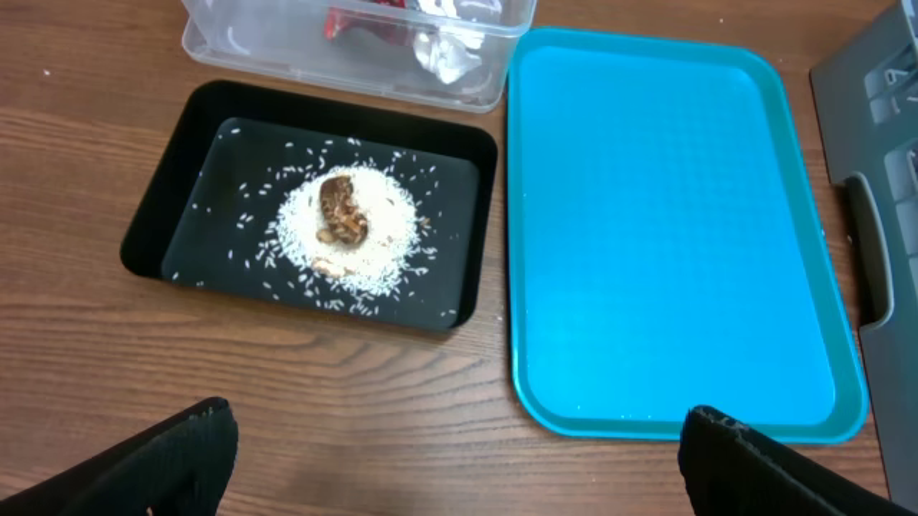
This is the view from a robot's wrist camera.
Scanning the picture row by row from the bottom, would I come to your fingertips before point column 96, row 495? no
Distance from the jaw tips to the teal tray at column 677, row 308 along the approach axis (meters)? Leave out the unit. 0.280
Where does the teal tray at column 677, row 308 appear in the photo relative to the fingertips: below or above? above
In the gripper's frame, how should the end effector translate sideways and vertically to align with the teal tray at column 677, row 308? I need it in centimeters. 19.2 right, 14.8 down
